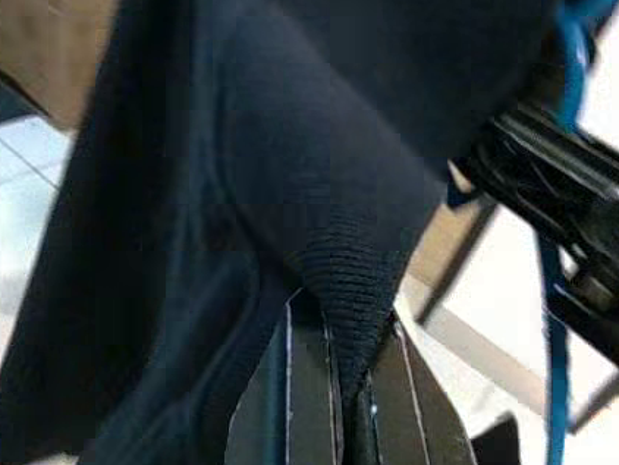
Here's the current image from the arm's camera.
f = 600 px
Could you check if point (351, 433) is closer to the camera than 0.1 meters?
Yes.
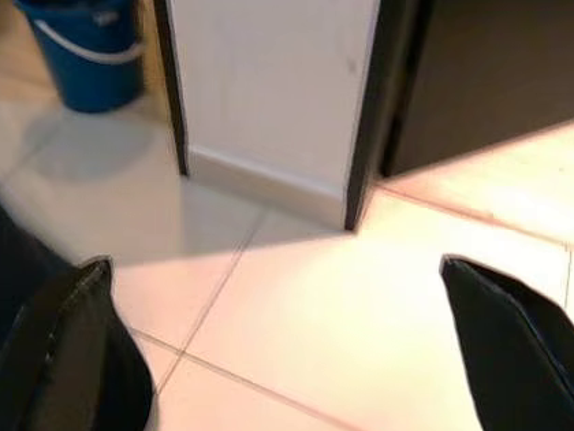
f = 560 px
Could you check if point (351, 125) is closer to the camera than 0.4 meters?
No.
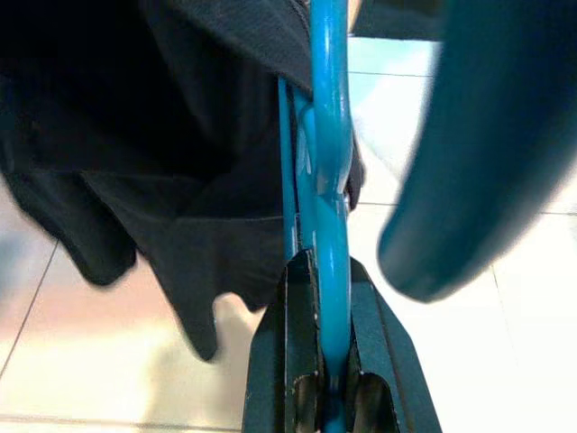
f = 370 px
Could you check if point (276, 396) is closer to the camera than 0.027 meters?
No.
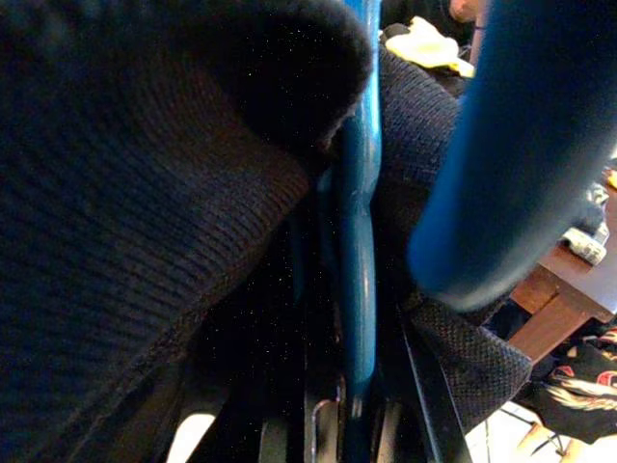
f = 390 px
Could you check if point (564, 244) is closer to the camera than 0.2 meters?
No.
